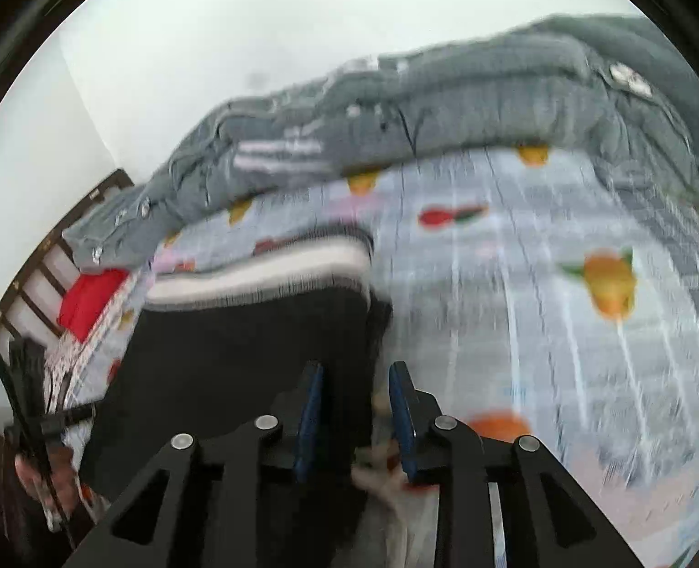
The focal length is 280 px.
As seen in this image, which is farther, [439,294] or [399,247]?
[399,247]

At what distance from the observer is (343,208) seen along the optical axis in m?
0.373

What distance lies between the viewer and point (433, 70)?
0.264 metres

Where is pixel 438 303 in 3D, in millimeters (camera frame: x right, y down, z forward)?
(68, 14, 210)

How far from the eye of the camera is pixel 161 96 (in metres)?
0.620

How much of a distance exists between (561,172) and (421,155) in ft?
0.632

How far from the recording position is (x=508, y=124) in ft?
0.887

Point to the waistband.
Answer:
(264, 274)

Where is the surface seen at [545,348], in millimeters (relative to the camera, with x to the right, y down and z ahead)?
(123, 39, 142)

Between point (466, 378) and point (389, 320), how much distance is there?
0.250 ft

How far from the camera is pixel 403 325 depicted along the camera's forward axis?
20.7 cm

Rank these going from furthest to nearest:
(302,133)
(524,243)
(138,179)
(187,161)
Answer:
(138,179) > (187,161) > (302,133) > (524,243)

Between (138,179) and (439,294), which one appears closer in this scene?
(439,294)

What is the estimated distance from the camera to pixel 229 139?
45.5cm

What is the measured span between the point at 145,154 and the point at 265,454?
3.991ft

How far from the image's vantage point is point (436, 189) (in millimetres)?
328

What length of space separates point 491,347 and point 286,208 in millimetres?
364

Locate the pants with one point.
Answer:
(241, 361)

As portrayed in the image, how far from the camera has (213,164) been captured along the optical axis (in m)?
0.506
